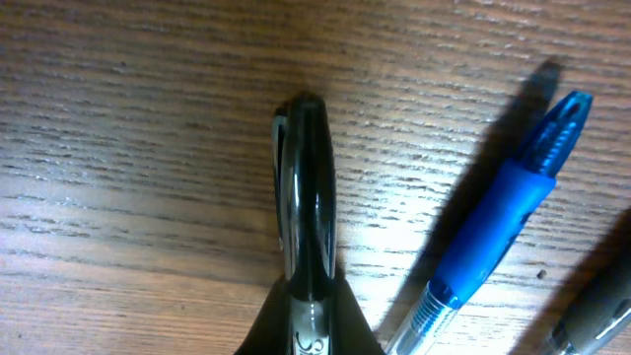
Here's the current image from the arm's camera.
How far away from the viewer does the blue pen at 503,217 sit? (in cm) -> 7.2
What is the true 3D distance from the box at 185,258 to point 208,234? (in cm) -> not visible
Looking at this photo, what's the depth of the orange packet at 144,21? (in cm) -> not in this picture
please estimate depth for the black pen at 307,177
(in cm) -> 6.6
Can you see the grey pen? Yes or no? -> yes
